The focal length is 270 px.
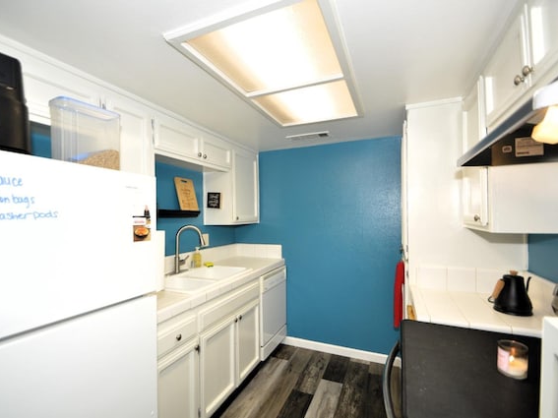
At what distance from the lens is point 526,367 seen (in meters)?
0.87

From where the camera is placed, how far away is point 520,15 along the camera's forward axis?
0.94 meters

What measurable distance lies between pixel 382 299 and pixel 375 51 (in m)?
2.13

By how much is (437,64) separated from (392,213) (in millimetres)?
1459

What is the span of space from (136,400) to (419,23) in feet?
5.92

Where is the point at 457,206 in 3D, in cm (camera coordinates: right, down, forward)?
(114, -2, 173)

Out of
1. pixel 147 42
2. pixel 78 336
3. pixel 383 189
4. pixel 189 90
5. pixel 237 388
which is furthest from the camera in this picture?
pixel 383 189

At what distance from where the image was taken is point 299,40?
115cm

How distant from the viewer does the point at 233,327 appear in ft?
6.58

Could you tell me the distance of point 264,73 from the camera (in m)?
1.39

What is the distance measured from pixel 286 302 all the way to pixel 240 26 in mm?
2569

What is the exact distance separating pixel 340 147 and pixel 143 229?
215cm

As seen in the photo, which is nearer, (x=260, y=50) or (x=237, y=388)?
(x=260, y=50)

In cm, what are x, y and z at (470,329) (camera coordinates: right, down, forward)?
(87, 55, 122)

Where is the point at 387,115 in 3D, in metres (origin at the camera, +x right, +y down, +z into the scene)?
(0.80, -0.69, 2.00)

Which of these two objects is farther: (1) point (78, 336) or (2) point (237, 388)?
(2) point (237, 388)

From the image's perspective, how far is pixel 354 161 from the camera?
267 centimetres

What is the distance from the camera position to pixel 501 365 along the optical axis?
2.98 feet

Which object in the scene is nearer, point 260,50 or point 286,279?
point 260,50

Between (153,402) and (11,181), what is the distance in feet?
3.22

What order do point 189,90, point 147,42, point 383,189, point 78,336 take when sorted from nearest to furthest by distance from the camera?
1. point 78,336
2. point 147,42
3. point 189,90
4. point 383,189

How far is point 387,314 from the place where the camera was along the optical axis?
2542mm

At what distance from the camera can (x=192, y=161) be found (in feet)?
6.91
